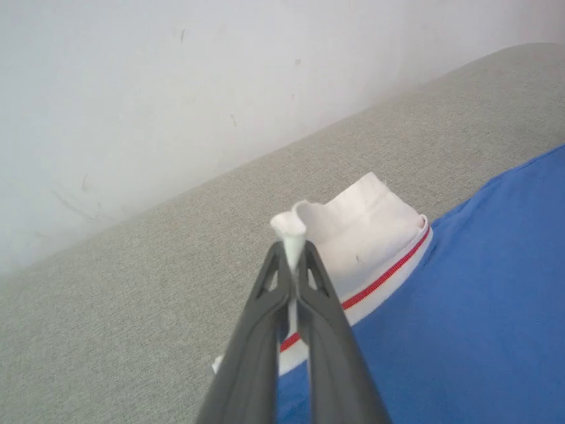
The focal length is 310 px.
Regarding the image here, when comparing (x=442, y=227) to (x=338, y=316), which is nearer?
(x=338, y=316)

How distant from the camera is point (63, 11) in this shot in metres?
0.31

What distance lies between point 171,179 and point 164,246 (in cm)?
21.1

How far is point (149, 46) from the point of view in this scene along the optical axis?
365 millimetres

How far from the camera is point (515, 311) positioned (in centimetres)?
18.3

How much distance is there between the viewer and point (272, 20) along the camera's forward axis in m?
0.41

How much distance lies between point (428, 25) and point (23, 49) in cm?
57.5

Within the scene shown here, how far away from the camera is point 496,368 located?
0.543ft

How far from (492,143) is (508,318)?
0.633 ft

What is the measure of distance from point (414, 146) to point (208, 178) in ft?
1.06

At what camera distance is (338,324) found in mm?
70

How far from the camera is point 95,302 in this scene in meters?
0.27

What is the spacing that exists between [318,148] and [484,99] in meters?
0.21

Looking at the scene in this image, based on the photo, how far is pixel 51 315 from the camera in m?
0.28

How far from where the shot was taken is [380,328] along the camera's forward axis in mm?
194

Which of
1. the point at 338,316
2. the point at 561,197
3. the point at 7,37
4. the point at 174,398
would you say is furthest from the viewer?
the point at 7,37

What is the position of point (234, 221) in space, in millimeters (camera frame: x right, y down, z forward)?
(-45, 9, 303)

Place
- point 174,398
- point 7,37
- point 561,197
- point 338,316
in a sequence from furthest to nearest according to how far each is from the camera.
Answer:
point 7,37 → point 561,197 → point 174,398 → point 338,316

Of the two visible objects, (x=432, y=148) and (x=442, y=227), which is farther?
(x=432, y=148)

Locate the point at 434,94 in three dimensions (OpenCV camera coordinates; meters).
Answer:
(0.202, -0.157, 0.400)

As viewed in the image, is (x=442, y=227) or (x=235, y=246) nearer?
(x=442, y=227)

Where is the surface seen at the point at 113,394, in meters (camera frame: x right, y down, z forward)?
(-0.109, 0.118, 0.208)

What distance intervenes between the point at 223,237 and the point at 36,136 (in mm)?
273
